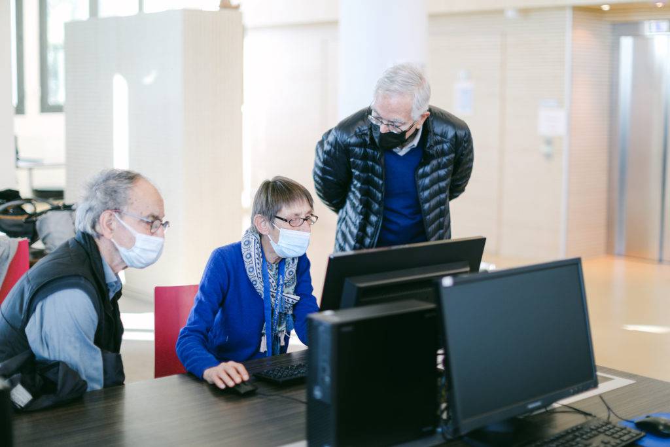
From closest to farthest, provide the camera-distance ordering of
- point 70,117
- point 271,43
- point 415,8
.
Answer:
point 415,8
point 70,117
point 271,43

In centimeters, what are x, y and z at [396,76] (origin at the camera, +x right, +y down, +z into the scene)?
(22, -52, 300)

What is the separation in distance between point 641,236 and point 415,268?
6.43m

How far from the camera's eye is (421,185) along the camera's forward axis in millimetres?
3303

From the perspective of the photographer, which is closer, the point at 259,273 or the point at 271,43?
the point at 259,273

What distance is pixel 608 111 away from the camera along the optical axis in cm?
803

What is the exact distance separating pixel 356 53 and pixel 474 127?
3.38 meters

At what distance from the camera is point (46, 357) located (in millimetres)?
2252

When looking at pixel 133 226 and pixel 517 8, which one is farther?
pixel 517 8

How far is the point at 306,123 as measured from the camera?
10.1m

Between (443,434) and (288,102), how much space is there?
8.61 meters

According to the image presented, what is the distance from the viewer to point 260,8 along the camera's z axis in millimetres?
10508

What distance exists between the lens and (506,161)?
820 cm

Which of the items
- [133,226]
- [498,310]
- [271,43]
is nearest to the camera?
[498,310]

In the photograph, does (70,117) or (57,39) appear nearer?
(70,117)

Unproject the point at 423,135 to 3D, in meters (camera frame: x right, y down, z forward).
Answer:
(0.35, -0.35, 3.32)

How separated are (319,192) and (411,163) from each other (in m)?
0.50

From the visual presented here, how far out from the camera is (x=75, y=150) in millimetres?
7027

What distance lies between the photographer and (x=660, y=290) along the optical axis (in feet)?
22.3

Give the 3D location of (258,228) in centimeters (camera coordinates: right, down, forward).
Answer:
(-25, 2, 276)

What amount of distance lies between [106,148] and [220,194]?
1.13 m

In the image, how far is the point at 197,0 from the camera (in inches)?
450

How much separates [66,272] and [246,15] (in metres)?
8.93
